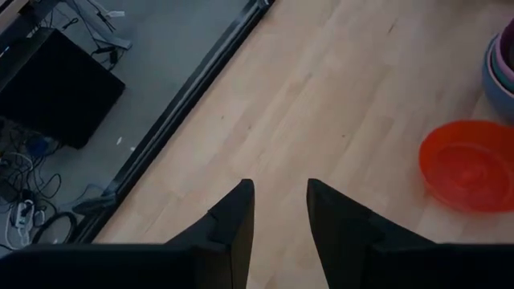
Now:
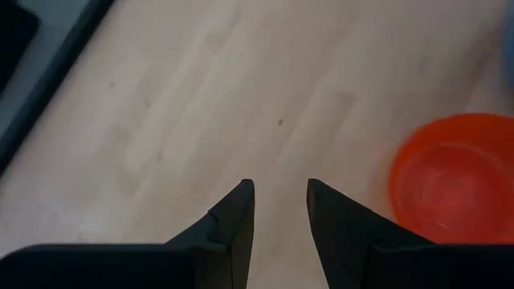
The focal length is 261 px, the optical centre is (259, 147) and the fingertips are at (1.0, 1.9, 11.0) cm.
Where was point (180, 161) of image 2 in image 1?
[273, 163]
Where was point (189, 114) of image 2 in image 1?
[279, 133]
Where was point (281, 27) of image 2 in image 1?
[341, 79]
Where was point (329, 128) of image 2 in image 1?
[377, 139]
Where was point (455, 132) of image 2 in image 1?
[460, 134]
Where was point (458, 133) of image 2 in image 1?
[462, 136]
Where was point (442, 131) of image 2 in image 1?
[451, 134]
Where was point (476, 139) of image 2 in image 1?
[476, 139]
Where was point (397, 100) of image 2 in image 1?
[421, 120]
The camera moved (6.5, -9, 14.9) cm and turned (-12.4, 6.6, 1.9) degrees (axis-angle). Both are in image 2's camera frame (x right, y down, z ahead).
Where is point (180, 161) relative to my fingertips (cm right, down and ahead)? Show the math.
In image 1: (273, 163)
Lens distortion: small
Corrected for the turn = (273, 163) rotated by (12.4, -6.6, -1.9) degrees = (242, 106)
Disparity in x = 242 - 180 = 62 px
Pixels from centre = 242 - 259 = -17 px
Depth = (focal length · move right - pixels from centre · move ahead) / disparity = (261 · 6.5 - (-17) · 14.9) / 62 = (1696.5 - (-253.3)) / 62 = 1949.8 / 62 = 31.4 cm
Right of the camera = (x - centre x) · depth / focal length = (180 - 259) · 31.4 / 261 = -9.5 cm
Down from the camera = (y - centre y) · depth / focal length = (161 - 147) · 31.4 / 261 = 1.7 cm
Offset = (right, down, depth) - fingertips = (-9.5, 1.7, 31.4) - (1.0, 1.9, 11.0) = (-10.5, -0.2, 20.4) cm
Is that point where the fingertips would close? no
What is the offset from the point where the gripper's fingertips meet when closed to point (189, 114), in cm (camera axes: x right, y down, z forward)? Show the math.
In image 1: (279, 133)
Lens distortion: small
Corrected for the turn = (279, 133) rotated by (12.4, -6.6, -1.9) degrees = (248, 75)
Disparity in x = 248 - 189 = 59 px
Pixels from centre = 248 - 259 = -11 px
Depth = (focal length · move right - pixels from centre · move ahead) / disparity = (261 · 6.5 - (-11) · 14.9) / 59 = (1696.5 - (-163.9)) / 59 = 1860.4 / 59 = 31.5 cm
Right of the camera = (x - centre x) · depth / focal length = (189 - 259) · 31.5 / 261 = -8.4 cm
Down from the camera = (y - centre y) · depth / focal length = (114 - 147) · 31.5 / 261 = -4.0 cm
Offset = (right, down, depth) - fingertips = (-8.4, -4.0, 31.5) - (1.0, 1.9, 11.0) = (-9.4, -5.9, 20.5) cm
Is that point where the fingertips would close? no
